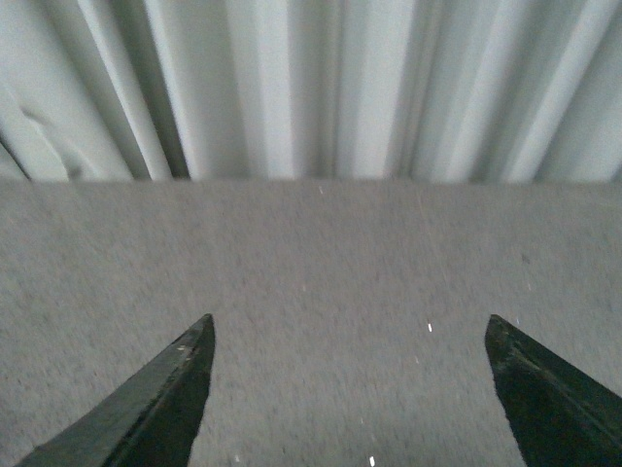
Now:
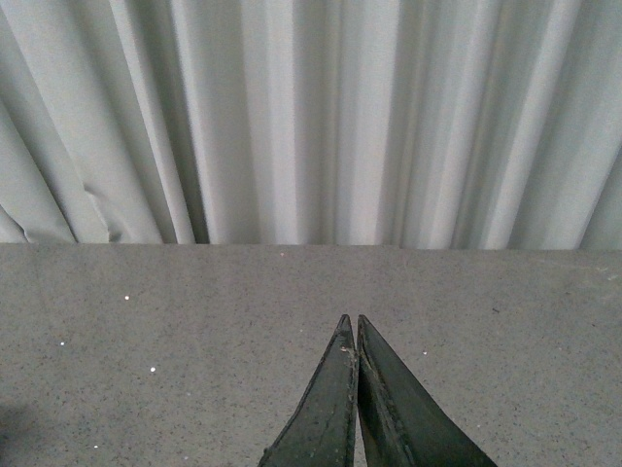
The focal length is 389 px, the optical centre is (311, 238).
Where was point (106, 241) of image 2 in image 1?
[64, 178]
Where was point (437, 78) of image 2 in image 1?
out of view
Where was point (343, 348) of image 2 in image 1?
on the gripper
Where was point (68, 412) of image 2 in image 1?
[32, 400]
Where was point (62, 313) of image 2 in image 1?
[17, 273]
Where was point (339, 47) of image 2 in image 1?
out of view
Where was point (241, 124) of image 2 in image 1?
[218, 25]
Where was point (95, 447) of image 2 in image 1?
hidden
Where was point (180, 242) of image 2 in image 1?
[154, 178]
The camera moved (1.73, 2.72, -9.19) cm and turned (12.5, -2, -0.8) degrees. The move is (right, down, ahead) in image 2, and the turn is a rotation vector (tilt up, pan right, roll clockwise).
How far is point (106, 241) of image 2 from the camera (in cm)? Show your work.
In image 1: (64, 178)
Lens distortion: small
Without the rotation = (64, 178) rotated by (-12.5, 2, 0.8) degrees = (85, 260)
Shift in x = 85 - 106 = -21 px
Pixels from centre = 85 - 311 = -226 px
Depth = (focal length × move right - pixels from centre × move ahead) / shift = (389 × 1.73 - (-226) × (-9.19)) / (-21) = (672.97 - 2076.94) / (-21) = -1403.97 / (-21) = 66.9 cm
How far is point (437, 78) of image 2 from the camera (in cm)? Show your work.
In image 1: out of view, so can't triangulate
Depth by eye ≈ 55.6 cm
